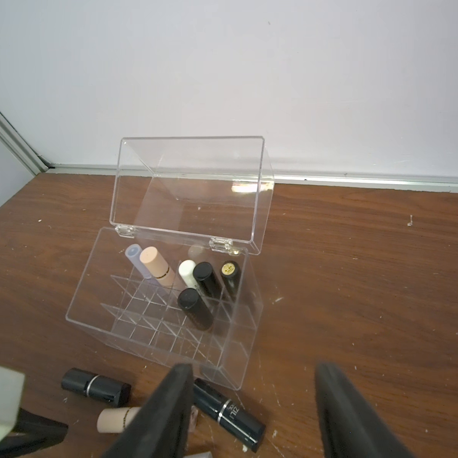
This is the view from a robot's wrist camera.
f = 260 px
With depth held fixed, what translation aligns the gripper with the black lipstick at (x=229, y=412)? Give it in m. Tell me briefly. 0.012 metres left and 0.153 metres down to line up with the black lipstick at (x=229, y=412).
